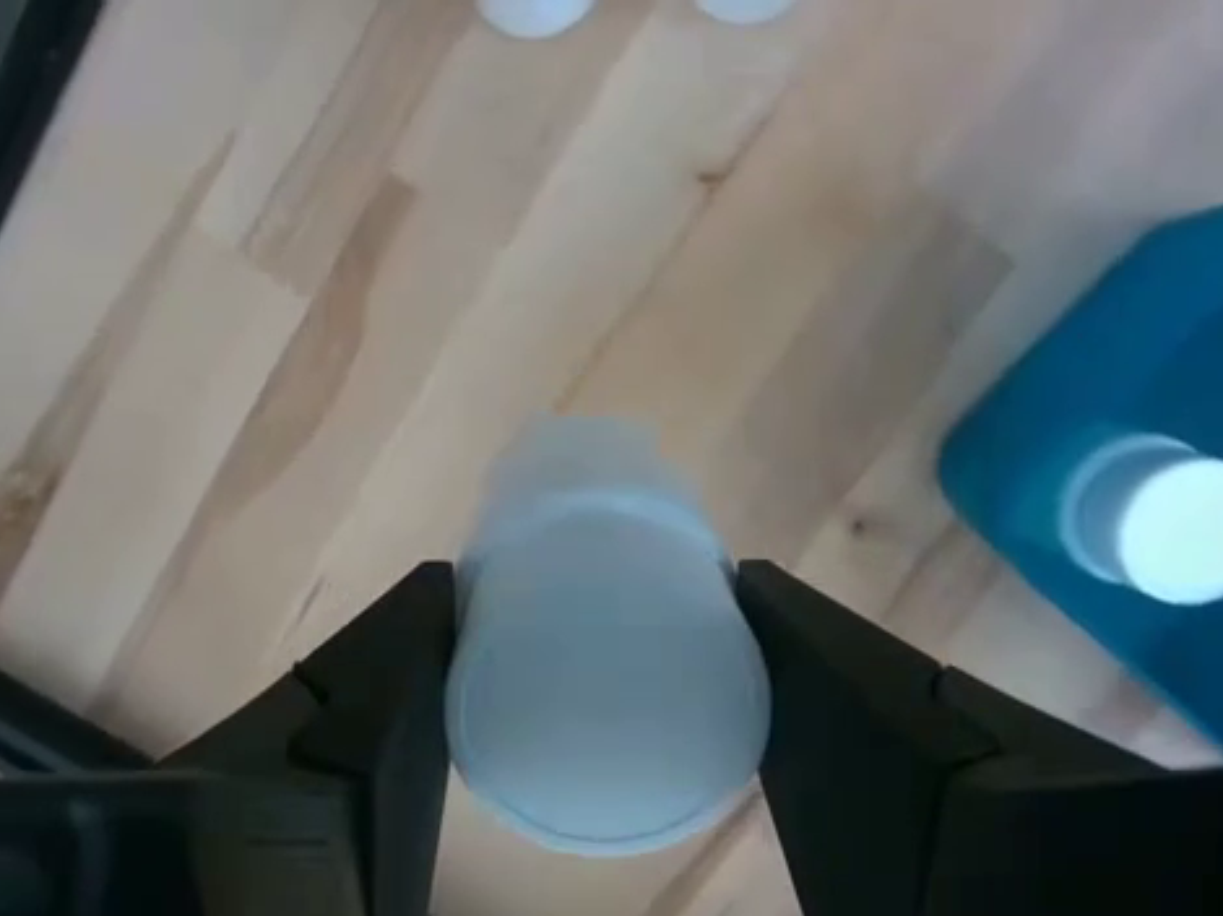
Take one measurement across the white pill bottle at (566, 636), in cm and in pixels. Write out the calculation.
Actual size ≈ 3.1 cm
Opposite edges: (456, 636), (753, 636)
Apparent size = 753 − 456 = 297 px
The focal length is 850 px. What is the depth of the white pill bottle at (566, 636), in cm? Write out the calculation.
Distance = focal length × actual size ÷ apparent size = 850 × 3.1 ÷ 297 = 8.9 cm
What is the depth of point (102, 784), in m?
0.035
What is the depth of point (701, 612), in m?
0.087
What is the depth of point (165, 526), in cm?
28.6
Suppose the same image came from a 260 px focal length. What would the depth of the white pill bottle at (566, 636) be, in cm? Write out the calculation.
Distance = focal length × actual size ÷ apparent size = 260 × 3.1 ÷ 297 = 2.7 cm
